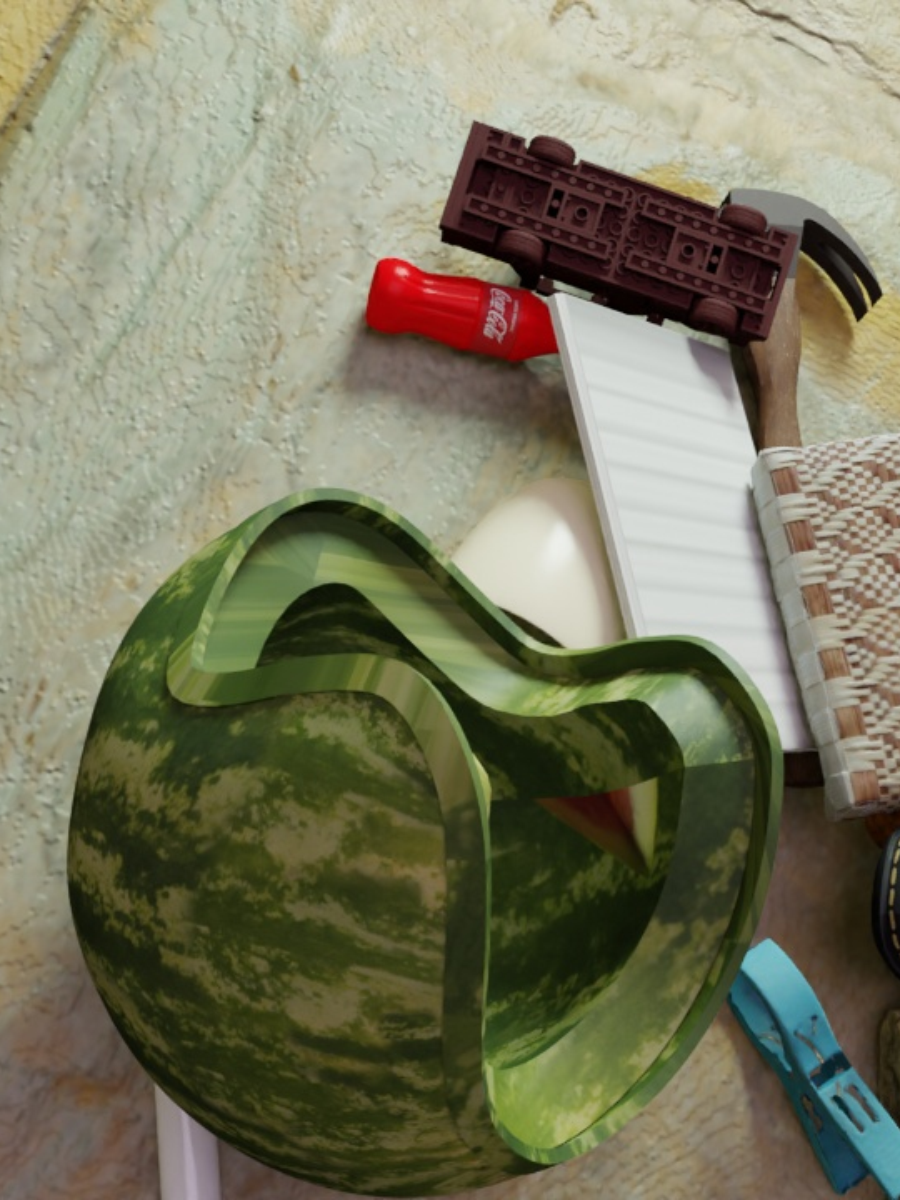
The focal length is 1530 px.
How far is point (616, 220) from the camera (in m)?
0.739
